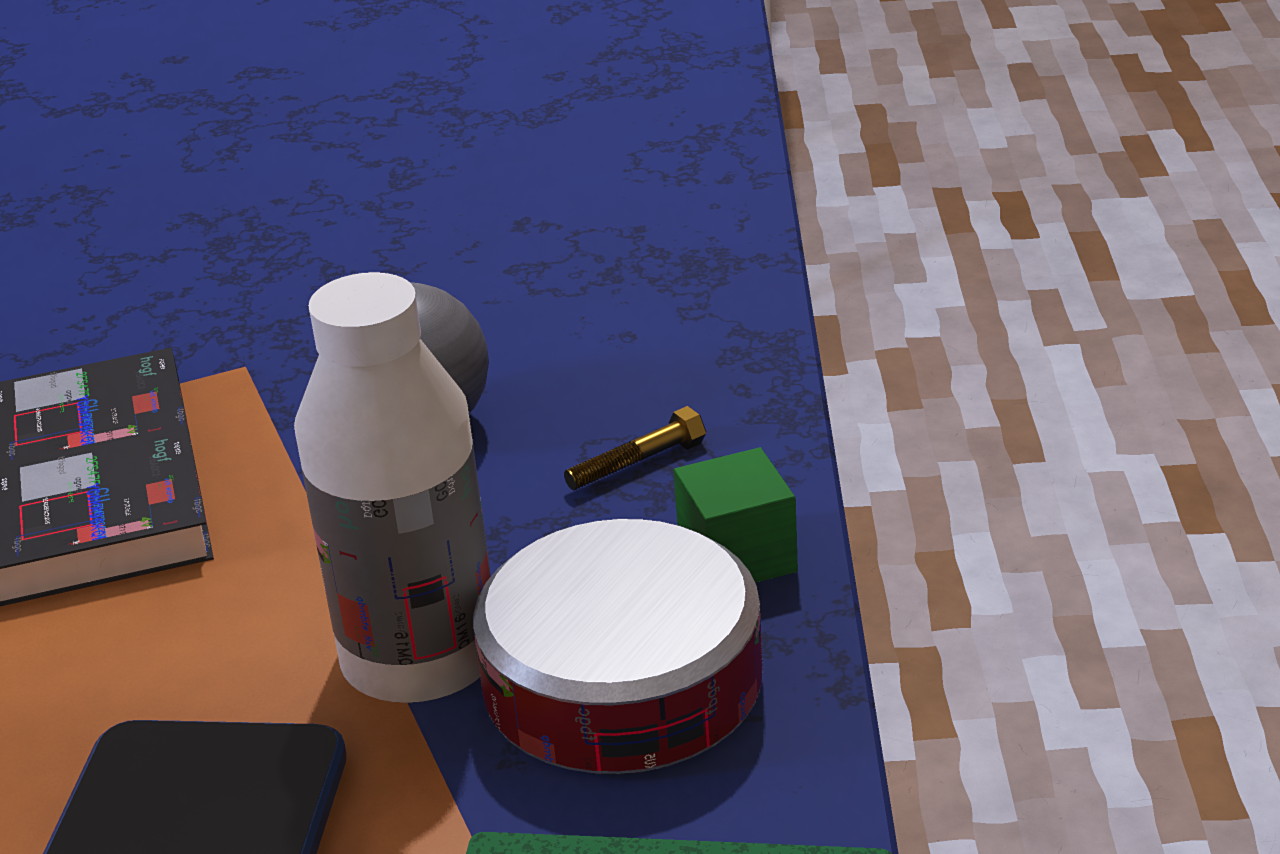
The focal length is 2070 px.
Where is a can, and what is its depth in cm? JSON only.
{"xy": [619, 646], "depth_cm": 59.3}
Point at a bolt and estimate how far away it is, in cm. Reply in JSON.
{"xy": [640, 448], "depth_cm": 72.2}
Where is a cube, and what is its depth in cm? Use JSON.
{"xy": [741, 510], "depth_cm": 65.1}
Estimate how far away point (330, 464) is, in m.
0.586
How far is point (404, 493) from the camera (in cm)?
58.9
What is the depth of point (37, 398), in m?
0.763
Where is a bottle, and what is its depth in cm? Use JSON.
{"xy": [391, 494], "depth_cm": 58.9}
